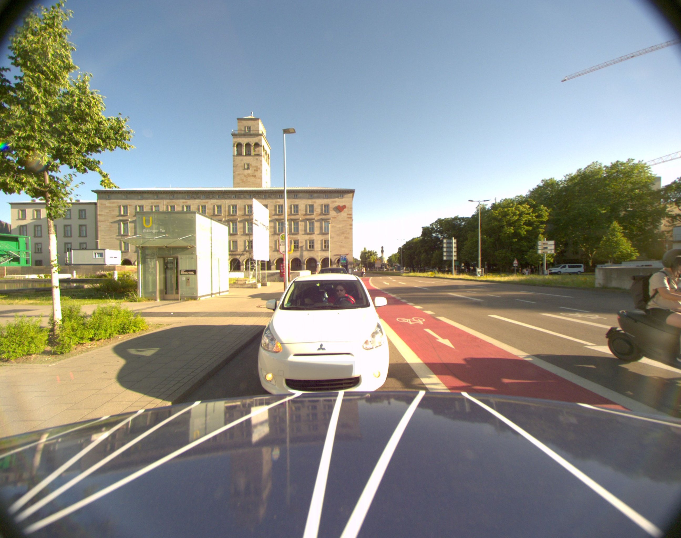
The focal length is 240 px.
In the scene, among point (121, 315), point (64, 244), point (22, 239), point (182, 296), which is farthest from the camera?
point (64, 244)

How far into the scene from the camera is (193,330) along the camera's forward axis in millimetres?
6355

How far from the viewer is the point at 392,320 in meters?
7.56

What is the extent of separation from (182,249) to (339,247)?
1797 inches

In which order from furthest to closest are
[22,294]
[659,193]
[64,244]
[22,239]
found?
[64,244] → [659,193] → [22,239] → [22,294]

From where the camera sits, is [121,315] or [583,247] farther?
[583,247]

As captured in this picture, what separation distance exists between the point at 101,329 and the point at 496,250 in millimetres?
68288

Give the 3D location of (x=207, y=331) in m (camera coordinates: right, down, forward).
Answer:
(-3.54, 1.57, 6.32)

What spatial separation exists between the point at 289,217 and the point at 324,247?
34.7 ft

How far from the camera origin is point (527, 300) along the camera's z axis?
1066 centimetres

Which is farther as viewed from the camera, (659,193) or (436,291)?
(659,193)

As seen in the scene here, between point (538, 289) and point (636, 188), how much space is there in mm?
66748

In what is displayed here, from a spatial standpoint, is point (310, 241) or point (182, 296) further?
point (310, 241)

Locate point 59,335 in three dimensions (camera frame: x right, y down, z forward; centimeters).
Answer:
(-613, 139, 519)

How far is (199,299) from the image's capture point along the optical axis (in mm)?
11651

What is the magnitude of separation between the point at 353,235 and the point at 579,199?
5209cm

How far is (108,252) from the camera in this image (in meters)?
44.8

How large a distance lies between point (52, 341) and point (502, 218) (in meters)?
66.5

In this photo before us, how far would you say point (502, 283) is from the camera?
62.7ft

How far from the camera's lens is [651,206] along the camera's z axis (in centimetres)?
5010

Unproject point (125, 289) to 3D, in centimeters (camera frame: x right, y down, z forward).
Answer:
(-1275, 107, 1413)

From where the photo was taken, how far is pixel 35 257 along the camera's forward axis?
58.1 metres

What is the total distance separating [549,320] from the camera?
6.98 m
